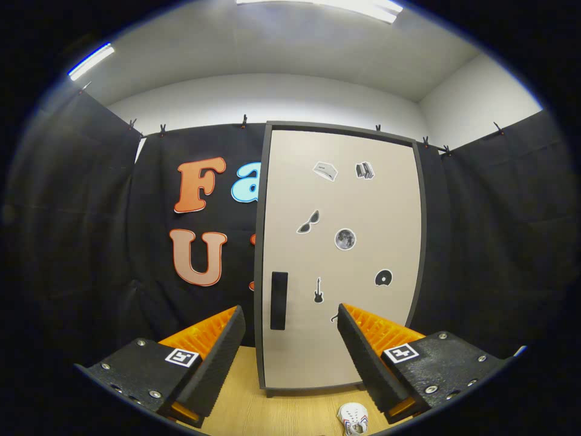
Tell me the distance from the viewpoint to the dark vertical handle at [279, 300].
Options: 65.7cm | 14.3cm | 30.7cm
30.7cm
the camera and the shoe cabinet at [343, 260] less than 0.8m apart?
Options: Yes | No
Yes
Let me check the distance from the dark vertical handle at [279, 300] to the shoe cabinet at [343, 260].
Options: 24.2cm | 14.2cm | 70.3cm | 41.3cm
14.2cm
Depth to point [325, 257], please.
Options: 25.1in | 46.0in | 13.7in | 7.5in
13.7in
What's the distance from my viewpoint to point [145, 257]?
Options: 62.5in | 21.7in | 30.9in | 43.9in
30.9in
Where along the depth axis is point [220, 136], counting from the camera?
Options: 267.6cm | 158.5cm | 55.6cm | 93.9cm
93.9cm
